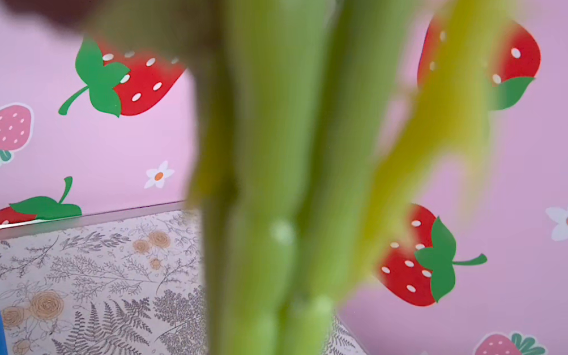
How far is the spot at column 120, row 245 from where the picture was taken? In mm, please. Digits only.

591

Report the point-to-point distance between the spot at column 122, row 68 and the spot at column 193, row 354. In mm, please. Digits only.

375

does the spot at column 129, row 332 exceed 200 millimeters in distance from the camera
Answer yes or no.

yes

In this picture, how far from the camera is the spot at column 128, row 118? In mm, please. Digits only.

543

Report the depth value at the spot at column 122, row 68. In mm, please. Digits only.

484

